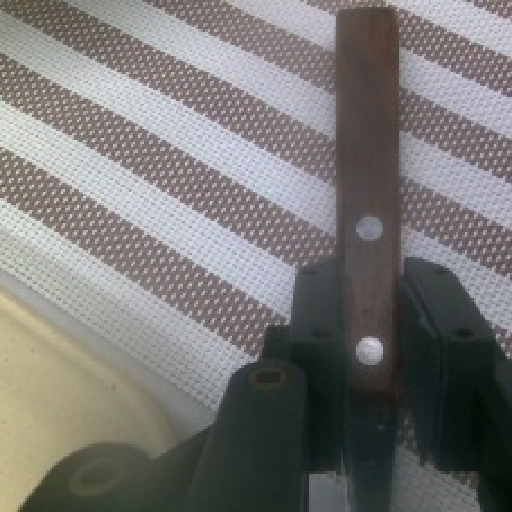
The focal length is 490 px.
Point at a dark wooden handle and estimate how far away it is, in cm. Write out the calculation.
Position in the image: (368, 39)
Endpoints: (339, 202), (398, 201)
Size in the image = √((398 − 339)² + (202 − 201)²) = 59 px
Physical size ≈ 1.1 cm
Distance from the camera = focal length × physical size / size in the image = 490 × 1.1 / 59 = 9.1 cm
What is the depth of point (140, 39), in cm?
13.4
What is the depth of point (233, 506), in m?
0.05
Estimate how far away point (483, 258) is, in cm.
11.5
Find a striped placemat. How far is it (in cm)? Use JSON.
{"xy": [95, 134], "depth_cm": 12.7}
